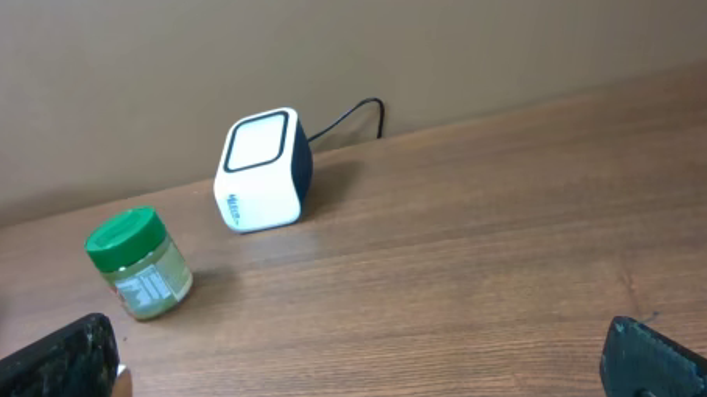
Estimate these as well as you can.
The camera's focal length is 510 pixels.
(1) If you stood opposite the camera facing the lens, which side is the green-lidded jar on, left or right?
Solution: Right
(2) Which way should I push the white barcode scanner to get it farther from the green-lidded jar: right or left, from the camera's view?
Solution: Right
